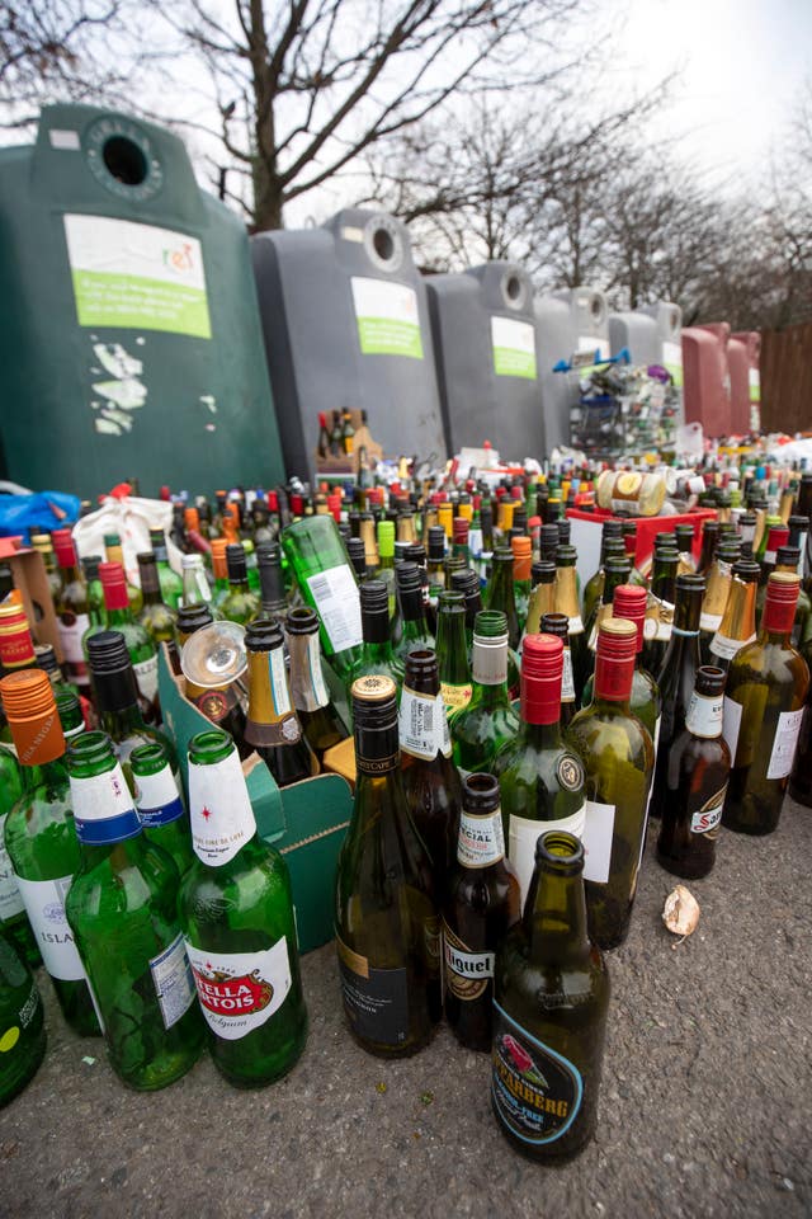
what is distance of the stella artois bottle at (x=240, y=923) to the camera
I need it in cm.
About 53.4 cm

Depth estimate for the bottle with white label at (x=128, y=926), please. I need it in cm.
About 54.8 cm

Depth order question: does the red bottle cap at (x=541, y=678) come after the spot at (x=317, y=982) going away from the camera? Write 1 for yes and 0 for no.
0

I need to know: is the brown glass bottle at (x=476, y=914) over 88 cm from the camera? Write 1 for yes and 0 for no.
0

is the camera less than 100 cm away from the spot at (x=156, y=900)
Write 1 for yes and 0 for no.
1

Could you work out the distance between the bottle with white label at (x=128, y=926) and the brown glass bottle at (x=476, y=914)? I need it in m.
About 0.269 m

